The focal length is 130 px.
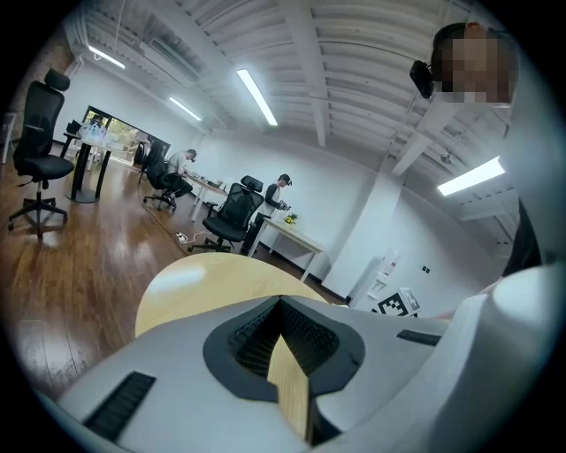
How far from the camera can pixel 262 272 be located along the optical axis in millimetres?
490

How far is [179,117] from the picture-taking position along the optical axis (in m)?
2.98

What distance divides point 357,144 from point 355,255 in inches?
82.63

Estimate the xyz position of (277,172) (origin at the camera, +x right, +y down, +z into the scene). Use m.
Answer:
(-0.070, -1.145, 2.834)

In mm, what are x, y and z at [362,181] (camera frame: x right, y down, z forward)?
(1519, -803, 2206)

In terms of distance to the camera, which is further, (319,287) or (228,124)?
(228,124)

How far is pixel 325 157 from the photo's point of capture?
2.46 metres

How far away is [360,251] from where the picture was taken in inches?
80.83

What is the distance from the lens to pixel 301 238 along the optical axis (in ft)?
5.49

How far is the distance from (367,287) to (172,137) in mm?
6427

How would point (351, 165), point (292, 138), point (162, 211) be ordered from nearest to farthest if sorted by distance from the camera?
point (162, 211) < point (351, 165) < point (292, 138)

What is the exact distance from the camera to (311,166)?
8.404 ft

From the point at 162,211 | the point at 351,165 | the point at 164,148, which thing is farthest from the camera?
the point at 164,148

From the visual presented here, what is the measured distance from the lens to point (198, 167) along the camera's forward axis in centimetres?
382.3

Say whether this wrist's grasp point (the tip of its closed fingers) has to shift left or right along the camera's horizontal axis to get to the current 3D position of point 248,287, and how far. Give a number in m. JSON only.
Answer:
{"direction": "left", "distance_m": 0.105}

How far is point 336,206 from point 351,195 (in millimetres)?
355

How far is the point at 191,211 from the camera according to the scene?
257.5 centimetres

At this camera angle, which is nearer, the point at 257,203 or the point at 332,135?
the point at 257,203

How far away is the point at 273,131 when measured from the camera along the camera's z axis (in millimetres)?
2888

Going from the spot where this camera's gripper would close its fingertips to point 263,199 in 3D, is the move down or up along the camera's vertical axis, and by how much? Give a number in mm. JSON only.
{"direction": "up", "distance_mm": 410}

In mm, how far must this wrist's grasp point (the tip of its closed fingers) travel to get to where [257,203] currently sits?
1767

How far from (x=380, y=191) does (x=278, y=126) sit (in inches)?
107.01

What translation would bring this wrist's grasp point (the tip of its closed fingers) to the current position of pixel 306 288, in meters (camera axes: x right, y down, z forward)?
(0.103, 0.221, 0.426)

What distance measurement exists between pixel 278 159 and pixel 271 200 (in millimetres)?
1352

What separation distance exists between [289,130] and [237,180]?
69.17 inches

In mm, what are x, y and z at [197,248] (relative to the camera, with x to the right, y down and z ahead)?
(-1047, 295, 1531)

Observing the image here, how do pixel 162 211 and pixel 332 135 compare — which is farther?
pixel 332 135
